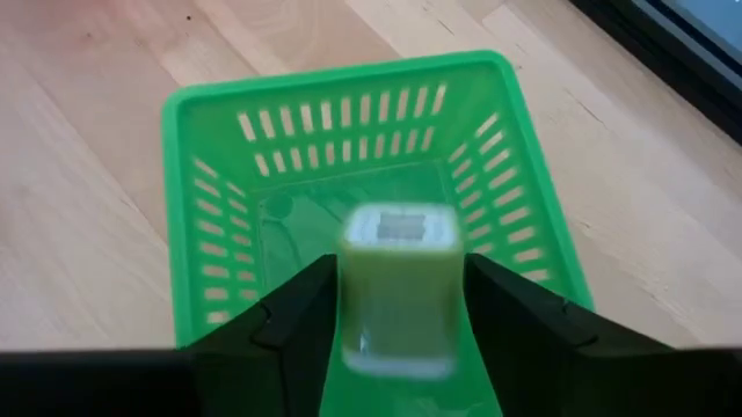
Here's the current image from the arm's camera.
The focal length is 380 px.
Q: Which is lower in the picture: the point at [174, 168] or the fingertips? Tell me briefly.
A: The fingertips are lower in the picture.
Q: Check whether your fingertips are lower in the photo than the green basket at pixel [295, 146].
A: Yep.
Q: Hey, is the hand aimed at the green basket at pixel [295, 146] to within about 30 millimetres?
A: nope
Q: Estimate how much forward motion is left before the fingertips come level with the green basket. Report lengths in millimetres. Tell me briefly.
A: Looks like 50 millimetres.
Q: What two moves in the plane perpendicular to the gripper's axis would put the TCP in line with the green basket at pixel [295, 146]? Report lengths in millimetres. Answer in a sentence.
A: The gripper should go 40 millimetres left and 26 millimetres up.
